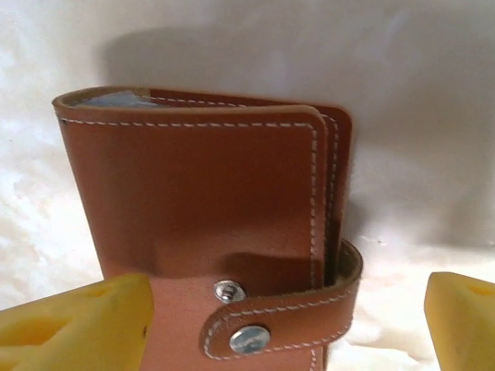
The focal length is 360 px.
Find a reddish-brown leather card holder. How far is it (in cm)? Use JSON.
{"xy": [213, 193], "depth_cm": 8.7}
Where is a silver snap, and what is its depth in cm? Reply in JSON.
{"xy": [250, 339], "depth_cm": 9.1}
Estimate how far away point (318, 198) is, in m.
0.086
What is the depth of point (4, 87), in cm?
11.8
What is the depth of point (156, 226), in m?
0.092
